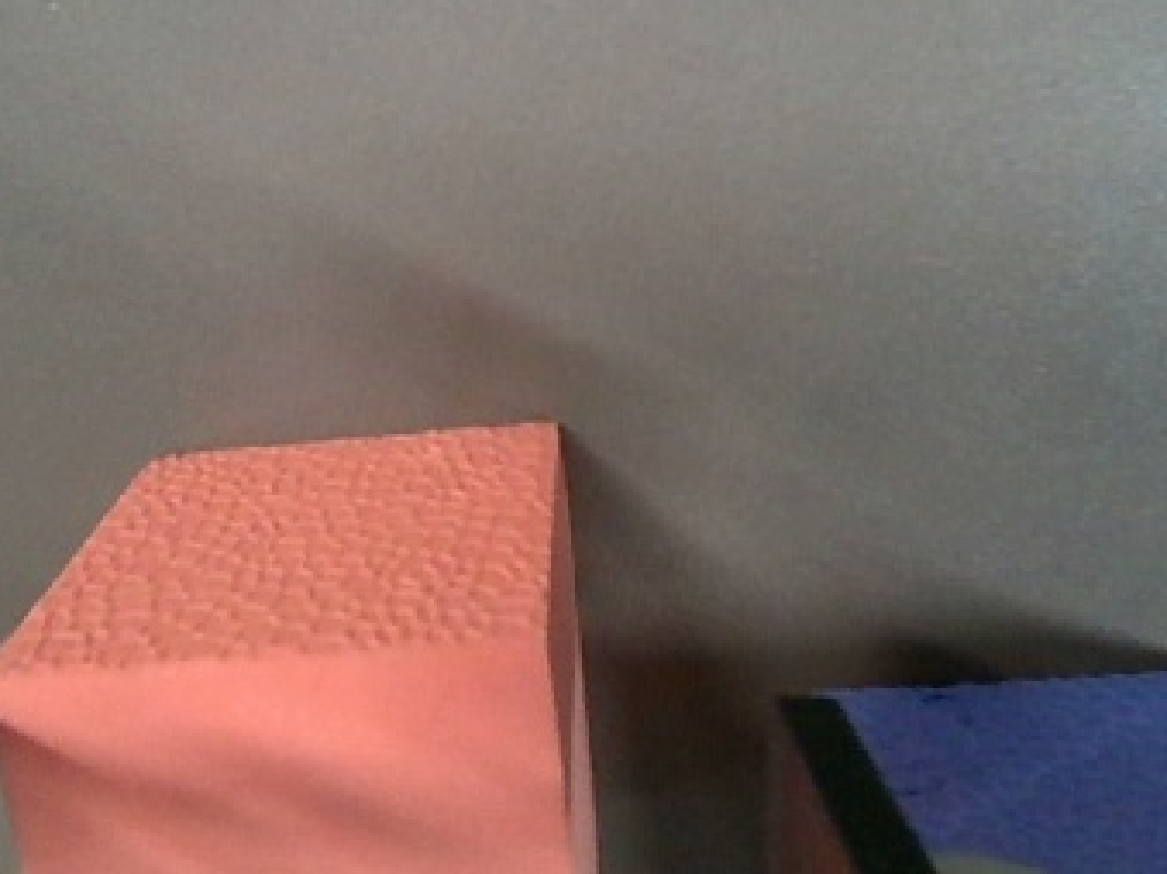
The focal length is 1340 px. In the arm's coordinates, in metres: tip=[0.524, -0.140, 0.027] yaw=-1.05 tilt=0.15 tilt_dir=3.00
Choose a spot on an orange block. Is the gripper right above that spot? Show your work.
Orange block: at (287, 713)
Going straight down, the gripper lands at: (378, 759)
Error right in the image ≈ -0.004 m
Error up in the image ≈ 0.023 m
Image right, in the arm's axes = (cos(yaw), sin(yaw)) = (cos(-1.05), sin(-1.05)) = (0.498, -0.867)
Image up, in the arm's axes = (-sin(yaw), cos(yaw)) = (0.867, 0.498)
Move = error right × image right + error up × image up = -0.004 × (0.498, -0.867) + 0.023 × (0.867, 0.498) = (0.018, 0.015) m
New position = tip + move = (0.524, -0.140) + (0.018, 0.015) = (0.542, -0.125) m
Length of the move = √(0.018² + 0.015²) = 0.023 m
Lined up (within 0.02 m)? 0.023 ≥ 0.02, so no
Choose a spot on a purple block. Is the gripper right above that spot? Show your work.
Purple block: at (1151, 793)
Going straight down, the gripper lands at: (378, 759)
Error right in the image ≈ 0.097 m
Error up in the image ≈ -0.008 m
Image right, in the arm's axes = (cos(yaw), sin(yaw)) = (cos(-1.05), sin(-1.05)) = (0.498, -0.867)
Image up, in the arm's axes = (-sin(yaw), cos(yaw)) = (0.867, 0.498)
Move = error right × image right + error up × image up = 0.097 × (0.498, -0.867) + (-0.008) × (0.867, 0.498) = (0.041, -0.088) m
New position = tip + move = (0.524, -0.140) + (0.041, -0.088) = (0.565, -0.228) m
Length of the move = √(0.041² + (-0.088)²) = 0.097 m
Lined up (within 0.02 m)? 0.097 ≥ 0.02, so no
